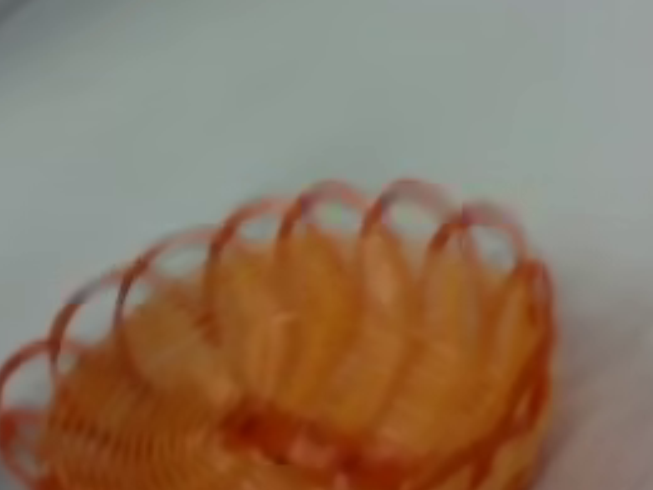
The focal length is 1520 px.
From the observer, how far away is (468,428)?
0.367 m

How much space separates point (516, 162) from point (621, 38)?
6.2 centimetres

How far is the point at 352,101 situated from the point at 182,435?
180 mm

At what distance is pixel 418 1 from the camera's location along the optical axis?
23.66 inches

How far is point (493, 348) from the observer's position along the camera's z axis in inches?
14.71

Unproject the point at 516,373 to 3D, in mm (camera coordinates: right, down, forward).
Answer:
(44, 30, 357)

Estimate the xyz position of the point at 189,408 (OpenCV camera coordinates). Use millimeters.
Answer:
(-39, 46, 430)

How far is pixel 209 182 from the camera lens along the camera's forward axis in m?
0.566

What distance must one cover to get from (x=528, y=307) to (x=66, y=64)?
0.443 m

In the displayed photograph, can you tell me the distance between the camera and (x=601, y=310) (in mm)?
397

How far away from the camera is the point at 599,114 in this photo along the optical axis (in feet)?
1.544

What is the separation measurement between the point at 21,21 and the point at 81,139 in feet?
0.695

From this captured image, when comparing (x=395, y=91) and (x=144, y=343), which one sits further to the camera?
(x=395, y=91)

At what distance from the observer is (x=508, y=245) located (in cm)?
43.7

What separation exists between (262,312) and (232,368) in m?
0.018

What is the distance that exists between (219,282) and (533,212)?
0.094 metres

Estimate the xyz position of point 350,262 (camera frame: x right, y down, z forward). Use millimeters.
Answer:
(7, 5, 417)

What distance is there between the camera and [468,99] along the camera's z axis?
0.518 metres

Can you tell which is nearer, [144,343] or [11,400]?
[144,343]

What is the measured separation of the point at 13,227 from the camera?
0.624 meters
